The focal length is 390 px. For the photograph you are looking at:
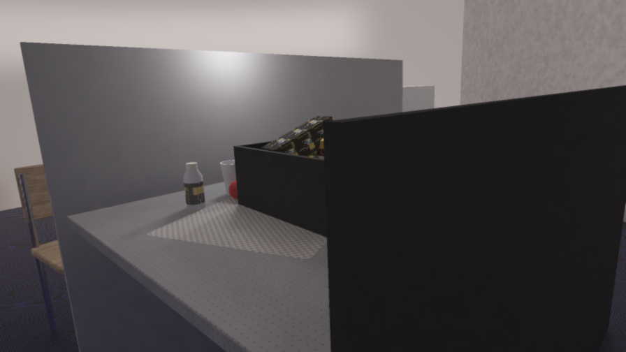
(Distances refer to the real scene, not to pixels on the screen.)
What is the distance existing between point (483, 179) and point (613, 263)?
5.271ft

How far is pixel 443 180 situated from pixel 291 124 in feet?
4.524

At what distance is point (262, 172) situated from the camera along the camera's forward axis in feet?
3.271

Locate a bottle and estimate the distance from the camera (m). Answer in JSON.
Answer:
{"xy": [193, 187], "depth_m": 1.073}

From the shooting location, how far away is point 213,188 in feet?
4.371

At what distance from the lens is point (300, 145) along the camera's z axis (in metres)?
1.024

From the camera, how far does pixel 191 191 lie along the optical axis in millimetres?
1074

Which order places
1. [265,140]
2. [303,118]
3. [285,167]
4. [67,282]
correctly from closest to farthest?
[285,167]
[67,282]
[265,140]
[303,118]

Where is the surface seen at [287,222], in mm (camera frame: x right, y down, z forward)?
(-63, 114, 948)

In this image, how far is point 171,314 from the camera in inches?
57.23

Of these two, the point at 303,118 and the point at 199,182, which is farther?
the point at 303,118

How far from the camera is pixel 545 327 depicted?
873 mm

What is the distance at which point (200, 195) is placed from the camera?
1089 mm

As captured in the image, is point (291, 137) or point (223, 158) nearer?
point (291, 137)

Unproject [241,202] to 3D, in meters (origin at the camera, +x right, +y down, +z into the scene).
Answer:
(-0.206, 0.075, 1.110)

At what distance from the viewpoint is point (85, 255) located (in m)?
1.218

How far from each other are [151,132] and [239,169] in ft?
1.431

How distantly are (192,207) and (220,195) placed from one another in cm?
15.1
